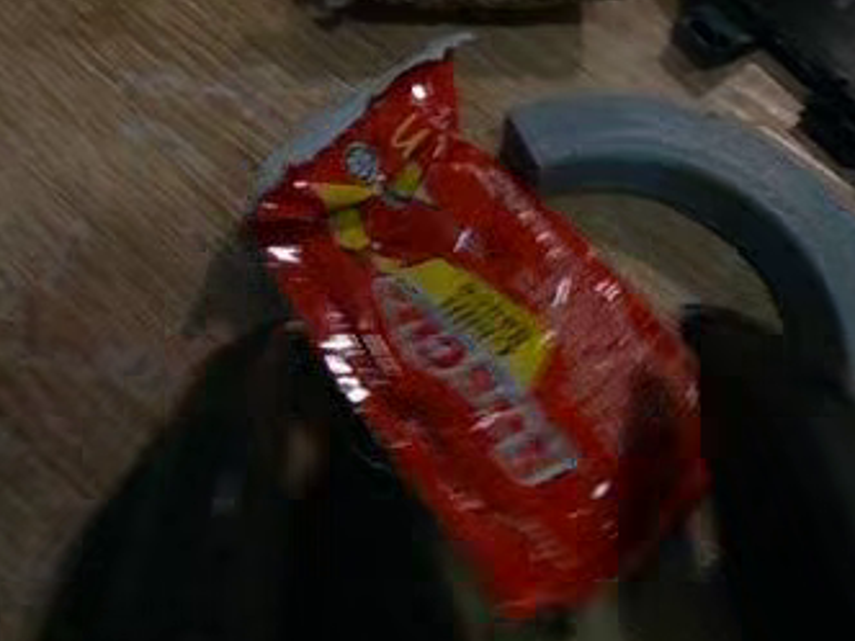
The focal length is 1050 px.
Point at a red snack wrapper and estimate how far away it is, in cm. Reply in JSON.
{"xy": [524, 390], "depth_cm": 10.7}
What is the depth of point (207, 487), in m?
0.079
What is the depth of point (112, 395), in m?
0.121
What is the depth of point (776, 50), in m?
0.144
